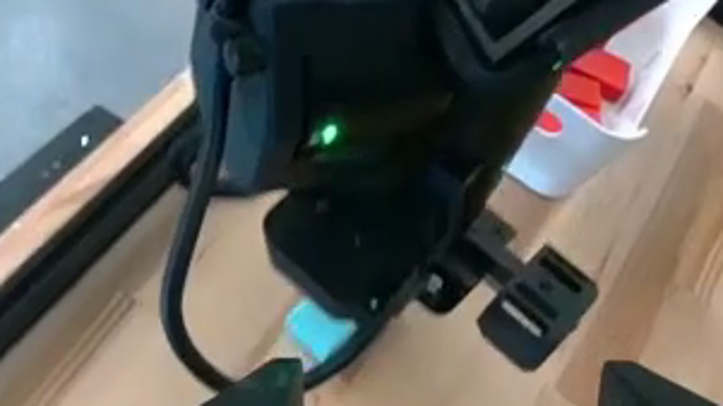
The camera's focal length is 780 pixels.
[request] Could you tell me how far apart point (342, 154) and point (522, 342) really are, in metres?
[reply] 0.128
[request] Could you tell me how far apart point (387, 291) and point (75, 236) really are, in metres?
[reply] 0.182
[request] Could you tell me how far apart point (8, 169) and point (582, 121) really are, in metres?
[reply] 1.181
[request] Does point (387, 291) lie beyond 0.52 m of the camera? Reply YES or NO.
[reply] NO
